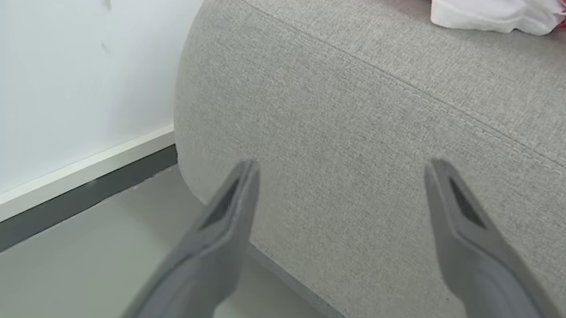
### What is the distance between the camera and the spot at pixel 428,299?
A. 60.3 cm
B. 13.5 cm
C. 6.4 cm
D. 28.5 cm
D

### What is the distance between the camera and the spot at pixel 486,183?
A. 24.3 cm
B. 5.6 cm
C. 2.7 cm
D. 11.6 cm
A

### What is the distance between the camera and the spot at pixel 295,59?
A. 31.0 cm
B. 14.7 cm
A

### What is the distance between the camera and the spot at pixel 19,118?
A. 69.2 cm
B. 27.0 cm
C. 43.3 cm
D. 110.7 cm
C

